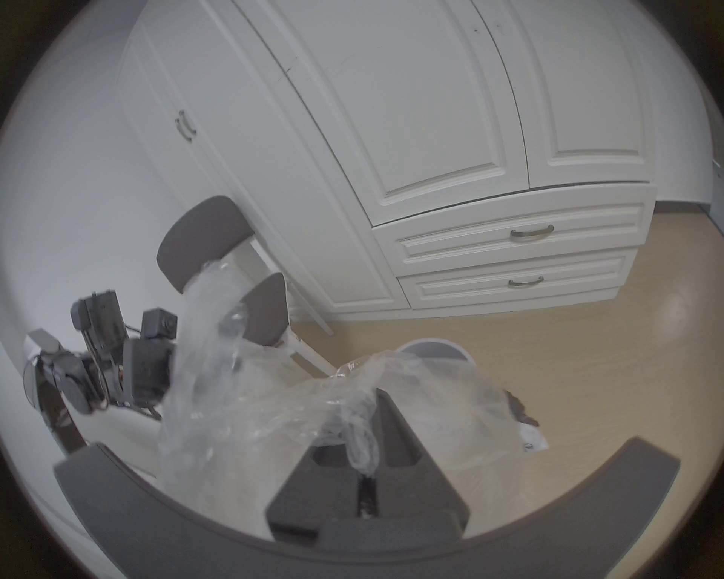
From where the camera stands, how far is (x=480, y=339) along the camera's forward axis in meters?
0.598

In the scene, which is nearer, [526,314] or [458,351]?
[458,351]

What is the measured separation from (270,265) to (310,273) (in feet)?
0.522

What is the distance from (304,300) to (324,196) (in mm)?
492

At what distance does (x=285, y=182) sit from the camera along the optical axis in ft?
1.593

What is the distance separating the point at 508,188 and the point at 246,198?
743 millimetres

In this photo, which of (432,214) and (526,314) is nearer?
(432,214)

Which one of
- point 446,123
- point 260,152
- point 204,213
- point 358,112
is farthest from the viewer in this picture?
point 204,213

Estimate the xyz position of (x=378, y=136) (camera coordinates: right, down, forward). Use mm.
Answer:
(34, -323, 346)

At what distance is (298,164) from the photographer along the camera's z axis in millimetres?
436

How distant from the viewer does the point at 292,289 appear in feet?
2.706

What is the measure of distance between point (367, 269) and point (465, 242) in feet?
1.043

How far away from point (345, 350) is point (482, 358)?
21.88 inches

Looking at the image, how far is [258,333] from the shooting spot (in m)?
0.419

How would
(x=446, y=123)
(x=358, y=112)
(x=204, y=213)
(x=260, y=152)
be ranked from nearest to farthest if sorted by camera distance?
(x=446, y=123), (x=358, y=112), (x=260, y=152), (x=204, y=213)

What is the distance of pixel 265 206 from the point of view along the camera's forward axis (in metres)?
0.566

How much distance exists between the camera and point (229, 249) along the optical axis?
599mm

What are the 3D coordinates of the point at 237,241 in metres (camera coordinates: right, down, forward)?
(-0.432, -0.168, 0.599)

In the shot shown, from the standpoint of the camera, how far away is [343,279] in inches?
28.65

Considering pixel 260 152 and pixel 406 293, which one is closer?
pixel 260 152

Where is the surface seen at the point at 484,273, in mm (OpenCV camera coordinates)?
(359, -49, 513)

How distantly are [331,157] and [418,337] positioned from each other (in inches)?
26.00

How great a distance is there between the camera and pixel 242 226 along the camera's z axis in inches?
23.04
